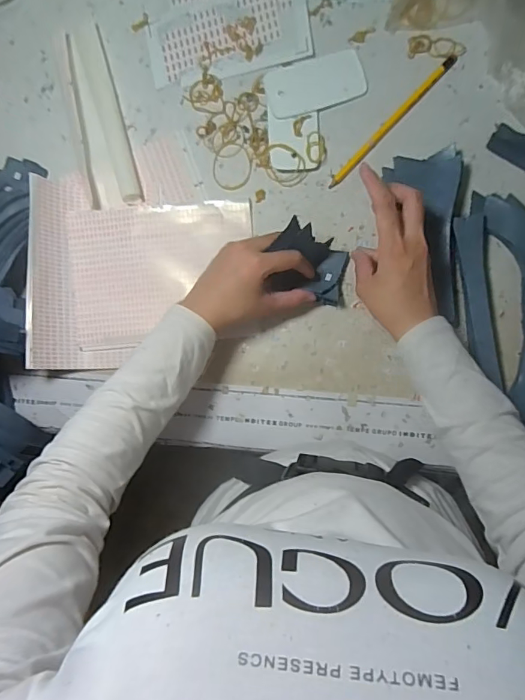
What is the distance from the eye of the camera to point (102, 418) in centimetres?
38.8

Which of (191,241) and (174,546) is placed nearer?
(174,546)

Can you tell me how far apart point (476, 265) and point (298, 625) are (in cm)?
40.3

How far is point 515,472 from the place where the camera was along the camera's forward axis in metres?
0.350

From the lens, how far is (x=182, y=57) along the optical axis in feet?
1.759

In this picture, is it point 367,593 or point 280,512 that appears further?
point 280,512

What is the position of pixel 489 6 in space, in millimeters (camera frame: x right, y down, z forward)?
(211, -316, 452)

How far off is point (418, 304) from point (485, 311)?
0.108 metres

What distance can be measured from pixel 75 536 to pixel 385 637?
242mm

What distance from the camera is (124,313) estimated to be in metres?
0.526

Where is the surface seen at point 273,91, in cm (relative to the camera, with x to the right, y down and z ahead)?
(1.2, -27.1, 51.0)

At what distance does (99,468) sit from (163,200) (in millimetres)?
305

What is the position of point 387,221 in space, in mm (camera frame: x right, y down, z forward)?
(106, -107, 398)

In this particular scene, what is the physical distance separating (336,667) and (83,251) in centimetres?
48.3

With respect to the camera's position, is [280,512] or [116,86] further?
[116,86]

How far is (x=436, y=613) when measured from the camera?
184 mm

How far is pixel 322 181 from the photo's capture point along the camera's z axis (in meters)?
0.509

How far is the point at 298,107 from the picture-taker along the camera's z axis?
0.509 metres

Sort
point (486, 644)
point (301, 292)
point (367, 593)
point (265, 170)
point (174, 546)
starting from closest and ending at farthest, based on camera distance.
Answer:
point (486, 644) < point (367, 593) < point (174, 546) < point (301, 292) < point (265, 170)

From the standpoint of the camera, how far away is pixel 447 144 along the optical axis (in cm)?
49.1

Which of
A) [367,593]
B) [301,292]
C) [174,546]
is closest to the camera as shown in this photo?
[367,593]

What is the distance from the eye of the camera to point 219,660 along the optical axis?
170 millimetres

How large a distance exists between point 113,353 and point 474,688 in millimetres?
456
